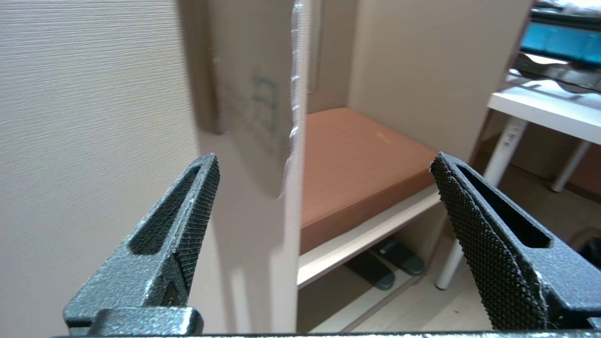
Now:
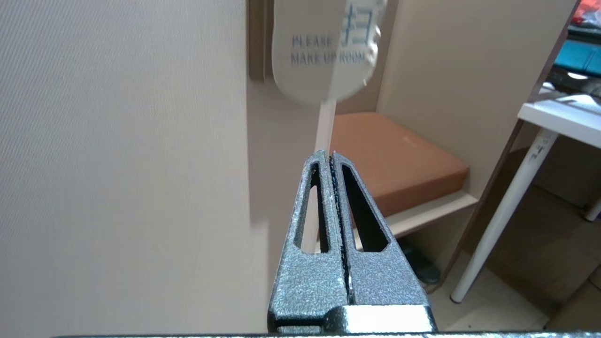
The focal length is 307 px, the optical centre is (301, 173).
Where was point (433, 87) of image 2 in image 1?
[402, 79]
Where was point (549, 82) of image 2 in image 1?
[515, 69]
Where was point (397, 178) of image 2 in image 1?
[375, 180]
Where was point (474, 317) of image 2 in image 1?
[460, 301]
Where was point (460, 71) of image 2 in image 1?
[428, 62]
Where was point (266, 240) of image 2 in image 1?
[243, 285]
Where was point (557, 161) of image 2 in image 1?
[523, 137]
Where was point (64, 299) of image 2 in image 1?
out of view
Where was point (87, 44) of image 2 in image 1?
out of view
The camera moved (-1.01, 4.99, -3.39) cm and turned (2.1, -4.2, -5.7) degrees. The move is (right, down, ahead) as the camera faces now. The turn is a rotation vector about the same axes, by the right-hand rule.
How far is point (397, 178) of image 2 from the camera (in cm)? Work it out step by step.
In image 1: (375, 180)
Lens distortion: small
Corrected for the turn = (375, 180) rotated by (-2.1, 4.2, 5.7) degrees = (398, 200)
Shift in y = 200 - 178 = 22 px
Pixels from centre = 200 - 173 = 27 px
Depth = (focal length · move down - pixels from centre · move ahead) / shift = (307 · 4.99 - 27 · (-3.39)) / 22 = (1531.93 - (-91.53)) / 22 = 1623.46 / 22 = 73.8 cm
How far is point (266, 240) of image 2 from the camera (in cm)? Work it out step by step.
In image 1: (243, 285)
Lens distortion: small
Corrected for the turn = (243, 285) rotated by (-2.1, 4.2, 5.7) degrees = (254, 291)
Shift in y = 291 - 240 = 51 px
Pixels from centre = 291 - 173 = 118 px
Depth = (focal length · move down - pixels from centre · move ahead) / shift = (307 · 4.99 - 118 · (-3.39)) / 51 = (1531.93 - (-400.02)) / 51 = 1931.95 / 51 = 37.9 cm
